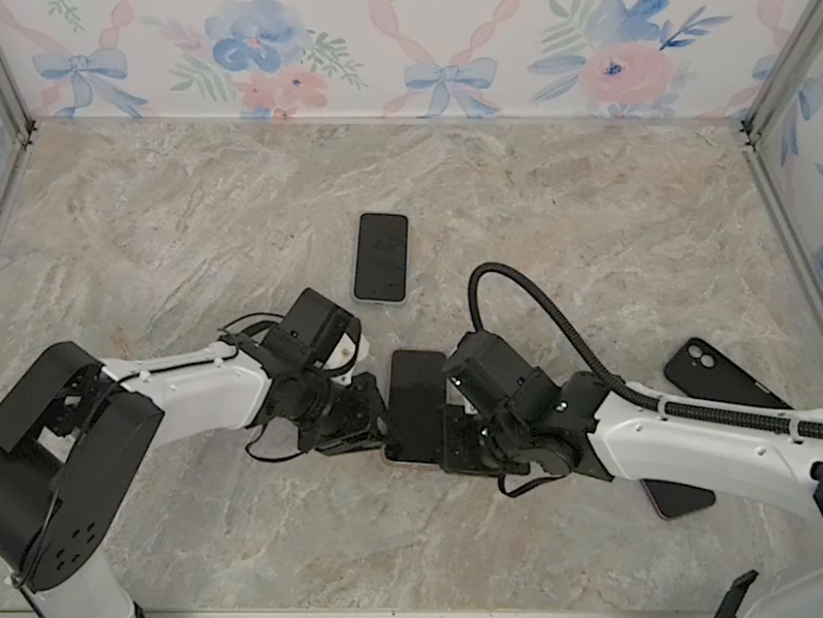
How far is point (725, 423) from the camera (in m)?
0.542
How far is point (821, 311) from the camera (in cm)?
104.8
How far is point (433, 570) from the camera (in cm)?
82.1
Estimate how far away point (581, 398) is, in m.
0.647
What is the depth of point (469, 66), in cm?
119.6
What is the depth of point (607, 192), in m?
1.155
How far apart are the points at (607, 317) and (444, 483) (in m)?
0.318
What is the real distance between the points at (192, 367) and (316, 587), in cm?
36.0
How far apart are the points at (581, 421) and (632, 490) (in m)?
0.320
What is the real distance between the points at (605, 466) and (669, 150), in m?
0.721
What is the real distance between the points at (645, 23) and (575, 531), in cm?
71.1
